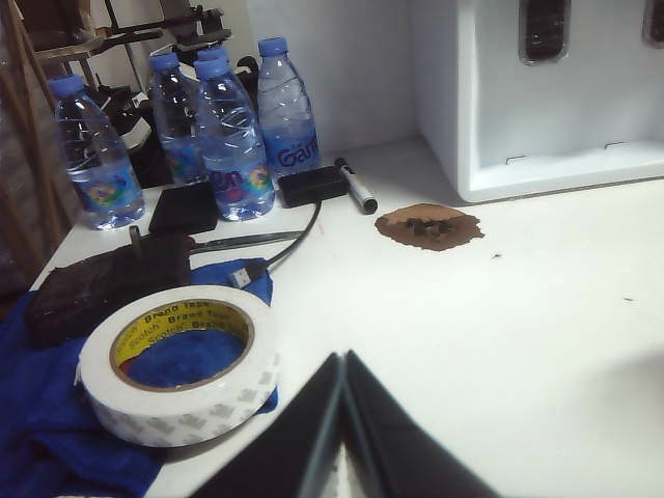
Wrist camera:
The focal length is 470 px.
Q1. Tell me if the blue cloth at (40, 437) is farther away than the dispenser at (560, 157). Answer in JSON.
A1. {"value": false}

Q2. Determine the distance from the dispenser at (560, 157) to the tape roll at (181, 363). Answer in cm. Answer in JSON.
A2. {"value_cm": 39.6}

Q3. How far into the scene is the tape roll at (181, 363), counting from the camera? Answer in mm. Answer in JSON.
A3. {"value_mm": 291}

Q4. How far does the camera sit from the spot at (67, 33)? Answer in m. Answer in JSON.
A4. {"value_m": 3.092}

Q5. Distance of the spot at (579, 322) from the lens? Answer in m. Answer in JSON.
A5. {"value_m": 0.314}

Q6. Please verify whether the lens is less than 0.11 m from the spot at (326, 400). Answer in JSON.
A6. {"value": true}

